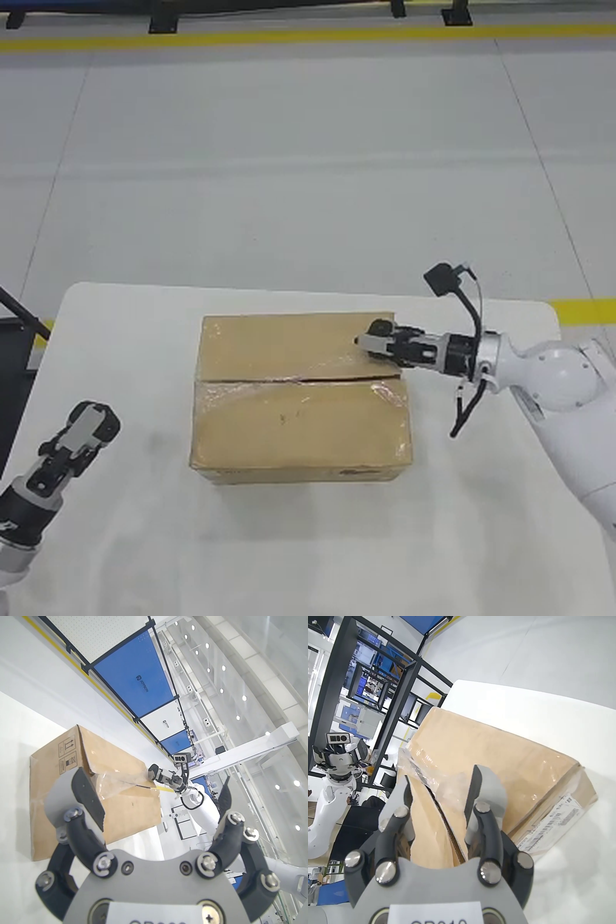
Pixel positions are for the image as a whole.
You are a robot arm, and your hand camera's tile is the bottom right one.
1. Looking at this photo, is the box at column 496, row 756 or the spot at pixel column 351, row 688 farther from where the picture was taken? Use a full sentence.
Of the box at column 496, row 756 and the spot at pixel column 351, row 688, the one with the larger depth is the spot at pixel column 351, row 688.
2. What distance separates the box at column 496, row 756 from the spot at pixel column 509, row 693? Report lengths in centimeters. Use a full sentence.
The box at column 496, row 756 and the spot at pixel column 509, row 693 sit about 31.9 cm from each other.
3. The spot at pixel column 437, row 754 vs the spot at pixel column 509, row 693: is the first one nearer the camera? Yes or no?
Yes.
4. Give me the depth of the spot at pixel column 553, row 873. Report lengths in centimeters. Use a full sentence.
The camera is separated from the spot at pixel column 553, row 873 by 23.3 cm.
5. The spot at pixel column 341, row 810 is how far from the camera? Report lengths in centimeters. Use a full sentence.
The image puts the spot at pixel column 341, row 810 at a depth of 47.9 cm.
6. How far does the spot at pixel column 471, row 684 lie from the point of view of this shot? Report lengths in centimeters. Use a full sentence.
The spot at pixel column 471, row 684 appears at a camera distance of 53.4 cm.
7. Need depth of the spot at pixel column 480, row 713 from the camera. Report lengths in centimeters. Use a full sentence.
From the lens, the spot at pixel column 480, row 713 is about 44.9 cm away.
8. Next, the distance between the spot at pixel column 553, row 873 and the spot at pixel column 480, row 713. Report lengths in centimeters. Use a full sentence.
The distance separating the spot at pixel column 553, row 873 and the spot at pixel column 480, row 713 is roughly 41.2 cm.
